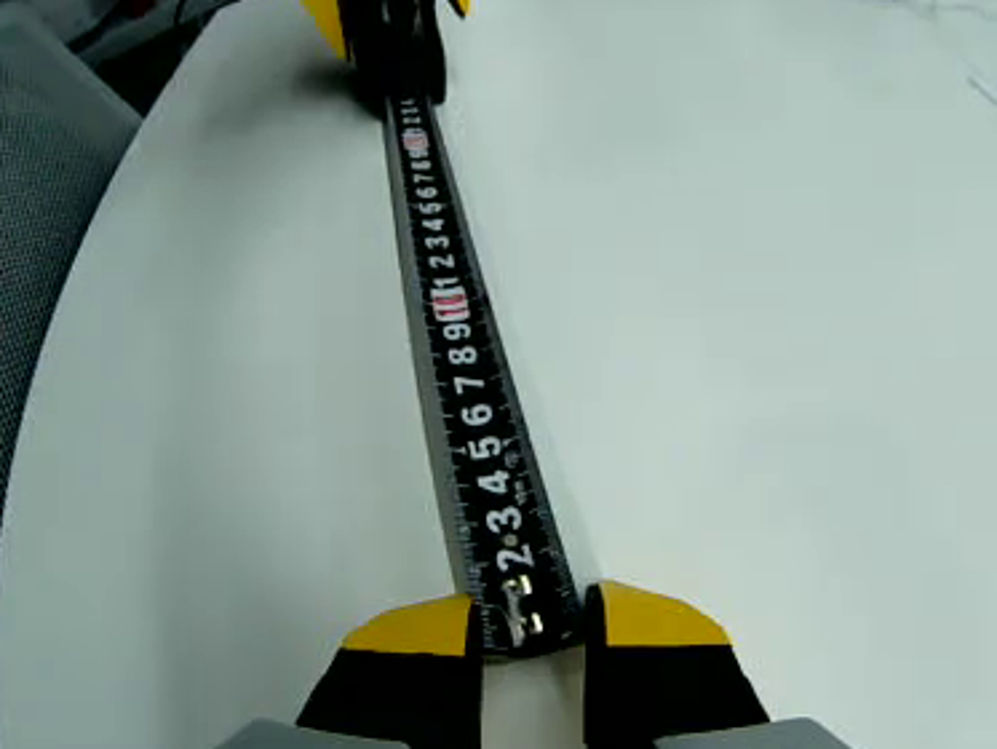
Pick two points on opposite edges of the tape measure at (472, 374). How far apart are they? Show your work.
Physical size ≈ 2.5 cm
Endpoints: (422, 390), (506, 364)
Apparent size = √((506 − 422)² + (390 − 364)²) = 88 px
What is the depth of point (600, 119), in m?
0.250
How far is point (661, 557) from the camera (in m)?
0.131
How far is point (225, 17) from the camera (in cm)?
44.3
